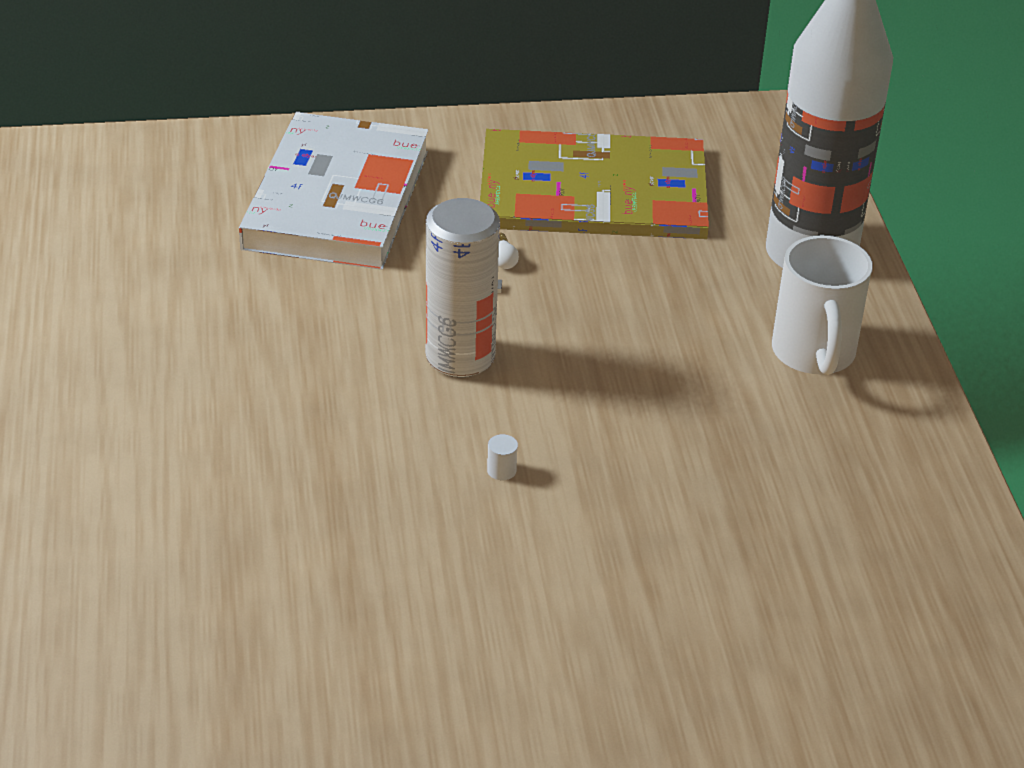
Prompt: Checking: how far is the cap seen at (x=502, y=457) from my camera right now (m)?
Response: 1.41 m.

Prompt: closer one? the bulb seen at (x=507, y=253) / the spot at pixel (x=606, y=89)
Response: The bulb seen at (x=507, y=253).

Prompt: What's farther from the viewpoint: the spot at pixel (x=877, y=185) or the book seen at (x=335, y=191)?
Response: The spot at pixel (x=877, y=185).

